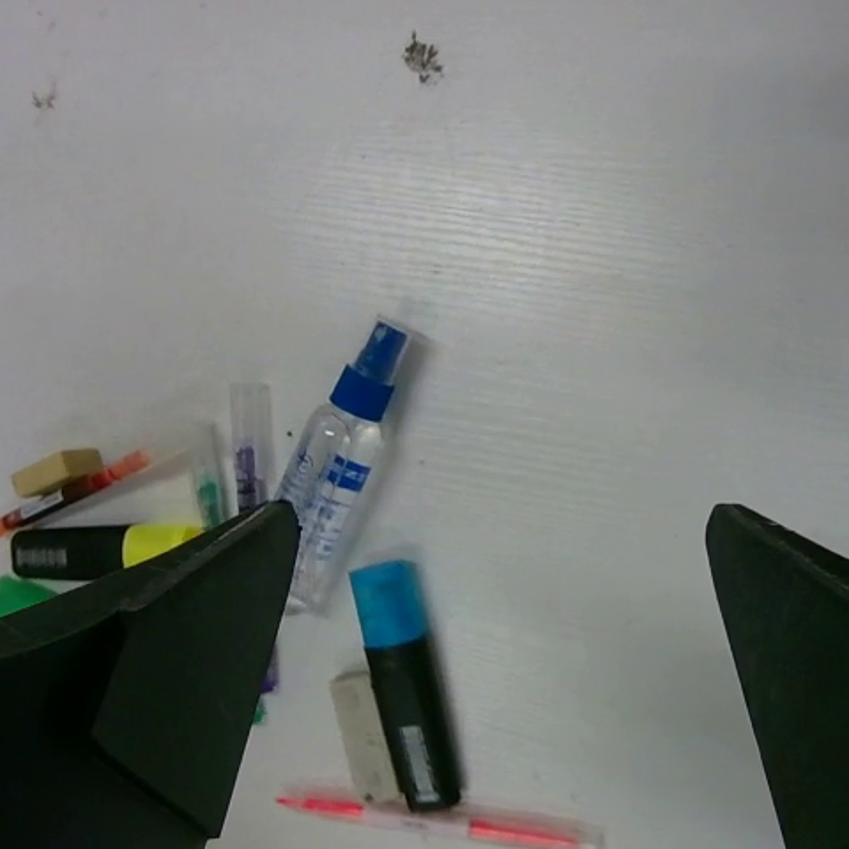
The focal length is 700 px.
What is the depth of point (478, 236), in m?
0.287
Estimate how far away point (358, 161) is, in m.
0.299
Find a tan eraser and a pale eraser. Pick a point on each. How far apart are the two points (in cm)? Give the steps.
Tan eraser: at (62, 467), depth ~ 31.7 cm
Pale eraser: at (352, 697), depth ~ 29.5 cm
Offset in the image plane ~ 16.8 cm
Depth offset = 31.7 - 29.5 = 2.2 cm
Straight-line distance = sqrt(offset in the image plane**2 + depth offset**2) = sqrt(16.8**2 + 2.2**2) = 16.9 cm
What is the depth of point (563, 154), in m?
0.277
